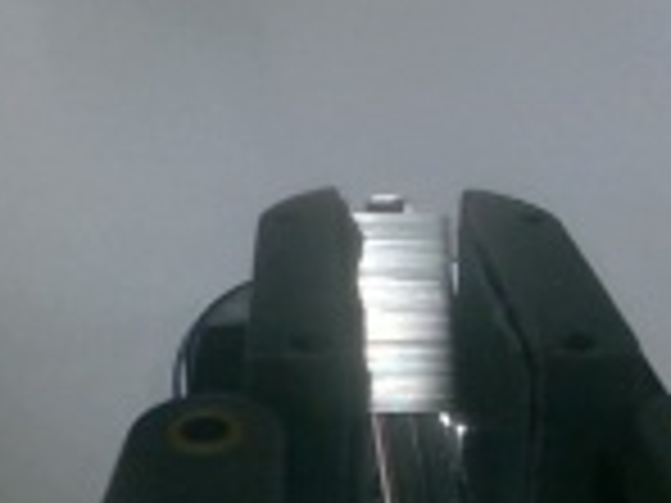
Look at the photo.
farther item, the spot at pixel (38, 441) vs the spot at pixel (337, 20): The spot at pixel (337, 20)
the spot at pixel (564, 201)–the bright metal strip at (396, 319) distance: 4 inches
